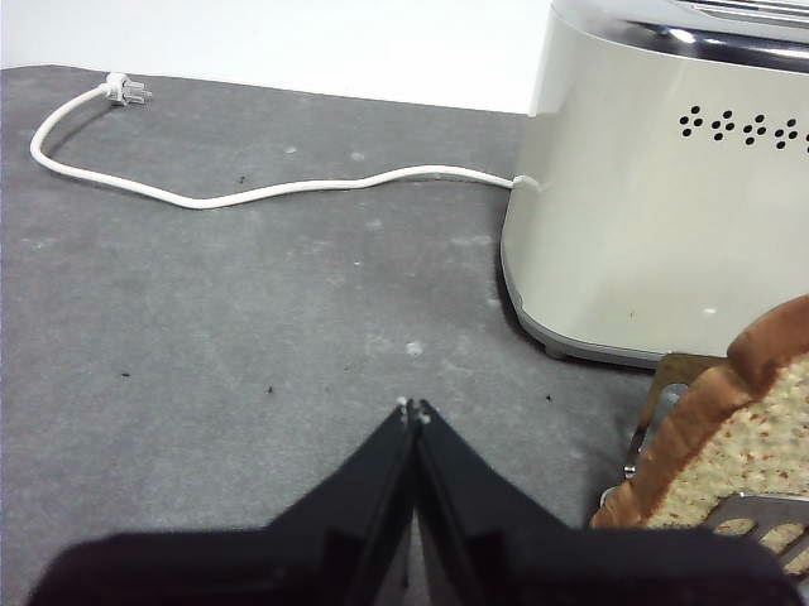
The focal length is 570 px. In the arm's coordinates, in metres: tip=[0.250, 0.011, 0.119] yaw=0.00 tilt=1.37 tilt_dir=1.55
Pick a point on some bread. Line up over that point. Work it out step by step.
Bread: pixel (733, 442)
Going straight down, the gripper lands: below the image
Offset right in the image ≈ 0.099 m
Offset up in the image ≈ 0.026 m
Image right, in the arm's axes = (cos(yaw), sin(yaw)) = (cos(0.00), sin(0.00)) = (1.000, 0.000)
Image up, in the arm's axes = (-sin(yaw), cos(yaw)) = (0.000, 1.000)
Move = offset right × image right + offset up × image up = 0.099 × (1.000, 0.000) + 0.026 × (0.000, 1.000) = (0.099, 0.026) m
Target = tip + move = (0.250, 0.011) + (0.099, 0.026) = (0.349, 0.037) m
Distance to move = √(0.099² + 0.026²) = 0.102 m
Lined up before the move (within 0.02 m)? 0.102 ≥ 0.02, so no
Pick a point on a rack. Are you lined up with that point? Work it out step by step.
Rack: pixel (759, 511)
Going straight down, the gripper lands: below the image
Offset right in the image ≈ 0.124 m
Offset up in the image ≈ 0.029 m
Image right, in the arm's axes = (cos(yaw), sin(yaw)) = (cos(0.00), sin(0.00)) = (1.000, 0.000)
Image up, in the arm's axes = (-sin(yaw), cos(yaw)) = (0.000, 1.000)
Move = offset right × image right + offset up × image up = 0.124 × (1.000, 0.000) + 0.029 × (0.000, 1.000) = (0.124, 0.029) m
Target = tip + move = (0.250, 0.011) + (0.124, 0.029) = (0.374, 0.040) m
Distance to move = √(0.124² + 0.029²) = 0.127 m
Lined up (within 0.02 m)? 0.127 ≥ 0.02, so no
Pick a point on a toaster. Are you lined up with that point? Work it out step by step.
Toaster: pixel (645, 190)
Going straight down, the gripper lands: below the image
Offset right in the image ≈ 0.103 m
Offset up in the image ≈ 0.147 m
Image right, in the arm's axes = (cos(yaw), sin(yaw)) = (cos(0.00), sin(0.00)) = (1.000, 0.000)
Image up, in the arm's axes = (-sin(yaw), cos(yaw)) = (0.000, 1.000)
Move = offset right × image right + offset up × image up = 0.103 × (1.000, 0.000) + 0.147 × (0.000, 1.000) = (0.103, 0.147) m
Target = tip + move = (0.250, 0.011) + (0.103, 0.147) = (0.353, 0.158) m
Distance to move = √(0.103² + 0.147²) = 0.179 m
Lined up (within 0.02 m)? 0.179 ≥ 0.02, so no
